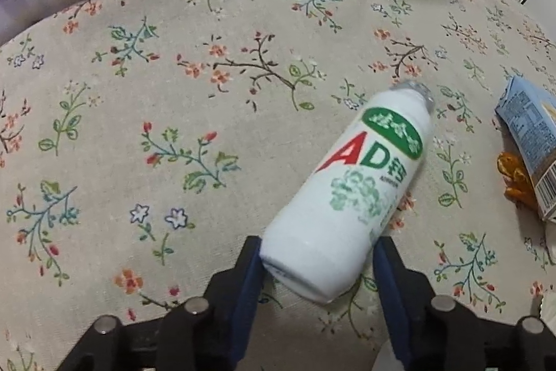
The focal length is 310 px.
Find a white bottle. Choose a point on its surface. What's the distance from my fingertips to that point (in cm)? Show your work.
Where the fingertips would meet: at (317, 249), depth ~ 13.1 cm
White bottle: at (351, 194), depth ~ 11.4 cm
Forward = object depth - fingertip depth = 11.4 - 13.1 = -1.7 cm
Right of the fingertips ~ 1.3 cm
Down from the fingertips ~ -2.5 cm
Total distance = sqrt(forward**2 + right**2 + down**2) = sqrt((-1.7)**2 + 1.3**2 + (-2.5)**2) = 3.3 cm
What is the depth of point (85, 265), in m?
0.10
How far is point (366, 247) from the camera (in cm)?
11.1
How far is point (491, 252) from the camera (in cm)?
15.1
